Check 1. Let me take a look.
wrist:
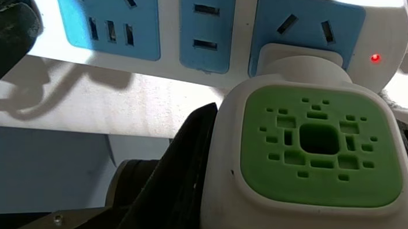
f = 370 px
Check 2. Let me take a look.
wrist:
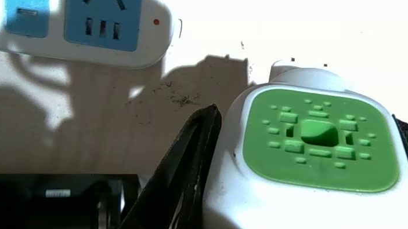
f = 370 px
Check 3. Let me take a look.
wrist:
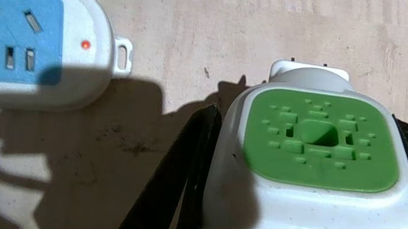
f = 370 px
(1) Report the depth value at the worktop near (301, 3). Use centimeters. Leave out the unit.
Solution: 21.7
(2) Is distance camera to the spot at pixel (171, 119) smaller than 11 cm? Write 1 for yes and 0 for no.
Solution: 0
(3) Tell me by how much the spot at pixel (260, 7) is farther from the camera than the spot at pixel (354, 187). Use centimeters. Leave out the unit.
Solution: 14.1
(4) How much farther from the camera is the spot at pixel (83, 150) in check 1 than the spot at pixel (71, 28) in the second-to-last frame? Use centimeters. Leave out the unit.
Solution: 98.2
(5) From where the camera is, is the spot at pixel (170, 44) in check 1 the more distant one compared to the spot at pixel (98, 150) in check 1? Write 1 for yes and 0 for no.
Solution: 0
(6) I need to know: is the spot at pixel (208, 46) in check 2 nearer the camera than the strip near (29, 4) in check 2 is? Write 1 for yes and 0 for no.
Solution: 0
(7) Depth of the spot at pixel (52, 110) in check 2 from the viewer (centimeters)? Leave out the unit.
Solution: 23.5
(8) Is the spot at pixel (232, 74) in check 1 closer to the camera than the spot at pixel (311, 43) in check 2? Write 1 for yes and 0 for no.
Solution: 1
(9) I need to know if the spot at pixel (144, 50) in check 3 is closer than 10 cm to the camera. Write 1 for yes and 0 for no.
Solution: 0
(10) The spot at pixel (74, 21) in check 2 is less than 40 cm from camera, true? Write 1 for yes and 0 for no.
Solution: 1
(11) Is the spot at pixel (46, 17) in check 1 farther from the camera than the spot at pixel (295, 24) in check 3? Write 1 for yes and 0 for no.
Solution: 0
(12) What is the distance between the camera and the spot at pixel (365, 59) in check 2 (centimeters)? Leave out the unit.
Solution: 26.5
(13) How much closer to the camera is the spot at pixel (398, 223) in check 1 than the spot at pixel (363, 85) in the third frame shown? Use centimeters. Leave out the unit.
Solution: 15.7
